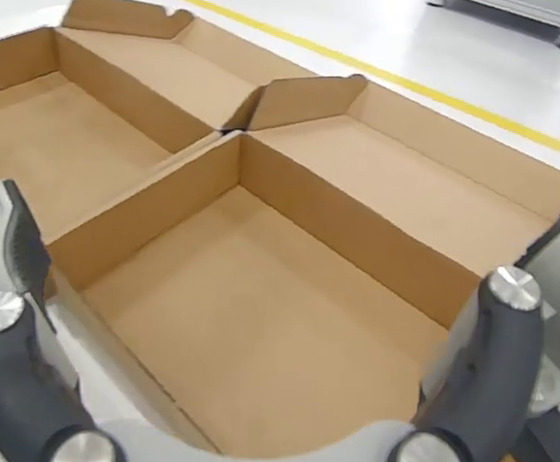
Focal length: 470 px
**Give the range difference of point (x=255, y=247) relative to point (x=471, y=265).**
From the camera, point (x=255, y=247) is more distant than point (x=471, y=265) by 2.8 inches.

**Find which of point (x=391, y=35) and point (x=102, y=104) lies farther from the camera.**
Of point (x=391, y=35) and point (x=102, y=104), the more remote from the camera is point (x=391, y=35).

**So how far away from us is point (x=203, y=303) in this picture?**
The camera depth at point (x=203, y=303) is 15.6 inches.

